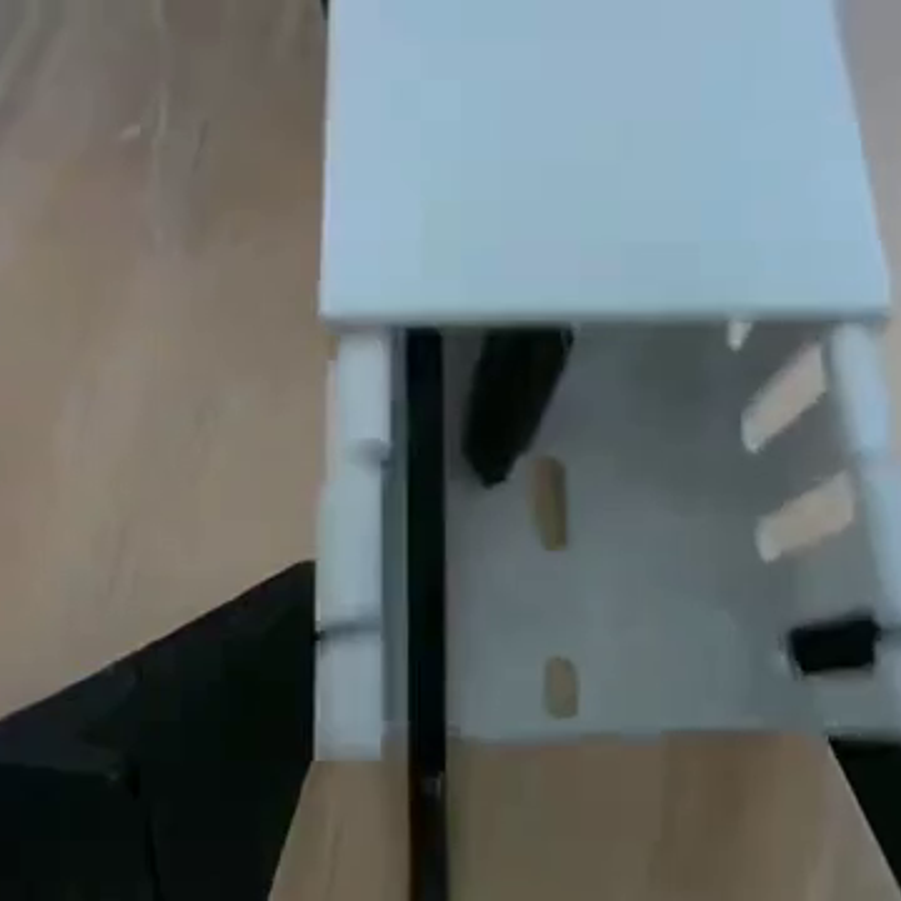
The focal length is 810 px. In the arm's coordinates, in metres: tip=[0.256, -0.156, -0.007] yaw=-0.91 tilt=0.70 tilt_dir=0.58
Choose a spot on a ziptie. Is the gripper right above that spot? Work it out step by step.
Ziptie: pixel (419, 541)
Going straight down, the gripper lands at: (542, 602)
Error right in the image ≈ -0.016 m
Error up in the image ≈ 0.006 m
Image right, in the arm's axes = (cos(yaw), sin(yaw)) = (cos(-0.91), sin(-0.91)) = (0.614, -0.790)
Image up, in the arm's axes = (-sin(yaw), cos(yaw)) = (0.790, 0.614)
Move = error right × image right + error up × image up = -0.016 × (0.614, -0.790) + 0.006 × (0.790, 0.614) = (-0.005, 0.016) m
New position = tip + move = (0.256, -0.156) + (-0.005, 0.016) = (0.251, -0.140) m
Length of the move = √((-0.005)² + 0.016²) = 0.017 m
Lined up (within 0.02 m)? 0.017 < 0.02, so yes
